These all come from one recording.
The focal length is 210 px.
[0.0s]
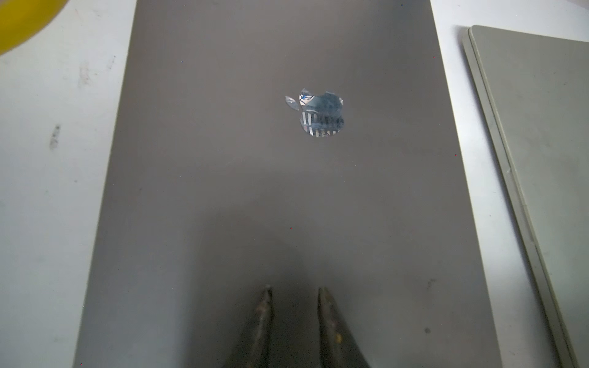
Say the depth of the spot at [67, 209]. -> Approx. 9.7 centimetres
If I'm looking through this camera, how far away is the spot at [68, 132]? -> Approx. 10.3 centimetres
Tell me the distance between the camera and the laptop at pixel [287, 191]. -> Approx. 11.0 centimetres
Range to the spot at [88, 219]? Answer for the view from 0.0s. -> Approx. 9.8 centimetres
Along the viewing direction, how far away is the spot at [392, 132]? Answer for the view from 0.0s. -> Approx. 13.4 centimetres
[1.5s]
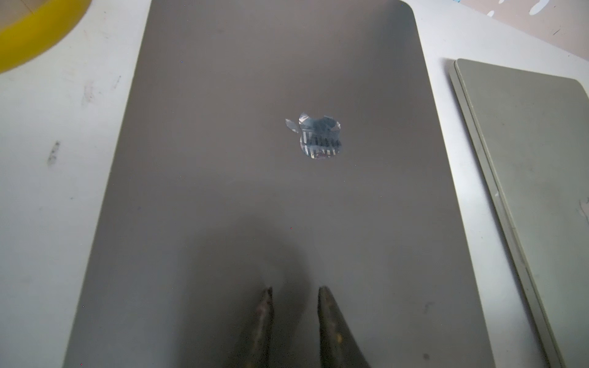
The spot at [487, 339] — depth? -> Approx. 12.5 centimetres
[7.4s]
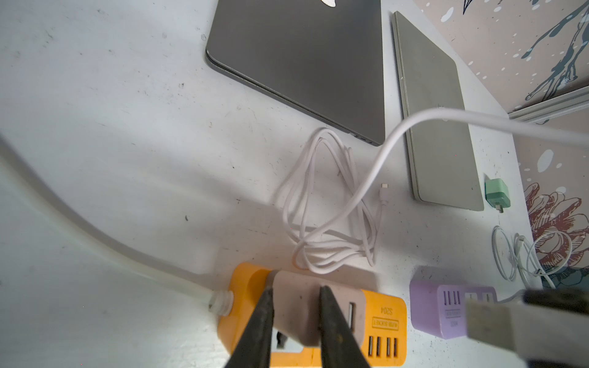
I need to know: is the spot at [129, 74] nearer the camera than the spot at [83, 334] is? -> Nope
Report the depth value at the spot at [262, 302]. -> Approx. 8.3 centimetres
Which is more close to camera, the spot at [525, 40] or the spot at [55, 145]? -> The spot at [55, 145]
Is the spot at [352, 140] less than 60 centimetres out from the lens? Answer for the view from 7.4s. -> Yep
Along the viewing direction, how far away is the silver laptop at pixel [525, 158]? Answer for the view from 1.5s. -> Approx. 18.3 centimetres
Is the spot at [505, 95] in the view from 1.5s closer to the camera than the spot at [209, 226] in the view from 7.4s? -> Nope
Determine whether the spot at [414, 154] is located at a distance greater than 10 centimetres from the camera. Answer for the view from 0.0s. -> Yep
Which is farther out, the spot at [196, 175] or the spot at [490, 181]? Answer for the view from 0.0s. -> The spot at [490, 181]
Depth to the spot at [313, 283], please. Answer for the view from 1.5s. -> Approx. 10.6 centimetres
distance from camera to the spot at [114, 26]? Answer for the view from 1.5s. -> Approx. 12.5 centimetres
